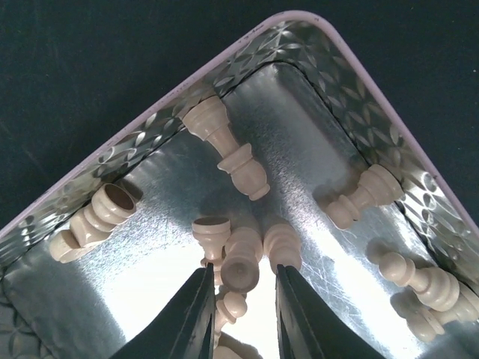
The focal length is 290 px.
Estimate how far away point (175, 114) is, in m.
0.10
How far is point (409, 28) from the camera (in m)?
0.12
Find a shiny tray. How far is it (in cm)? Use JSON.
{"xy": [301, 100], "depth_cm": 12.1}
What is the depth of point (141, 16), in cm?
12.6
